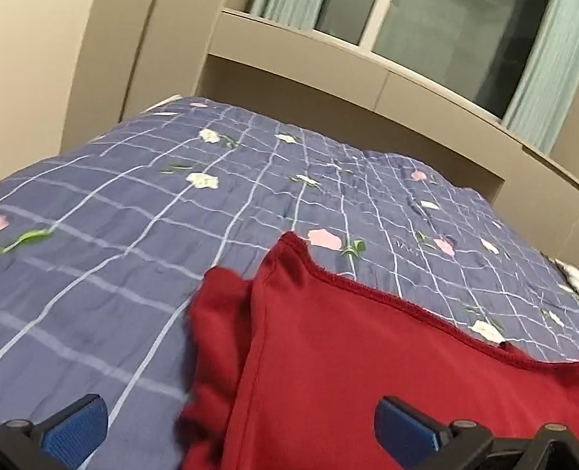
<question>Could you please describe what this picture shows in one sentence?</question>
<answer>A red piece of cloth, which looks like a garment, lies on a blue checked bedspread with a floral pattern, with gripper fingers at the bottom edge and a window behind.</answer>
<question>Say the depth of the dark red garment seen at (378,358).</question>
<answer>26.7 cm</answer>
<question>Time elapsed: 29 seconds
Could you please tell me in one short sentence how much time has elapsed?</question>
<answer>29 seconds have elapsed.</answer>
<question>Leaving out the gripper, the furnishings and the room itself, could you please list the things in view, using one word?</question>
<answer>Garment</answer>
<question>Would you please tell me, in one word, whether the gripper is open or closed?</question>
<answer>Open</answer>
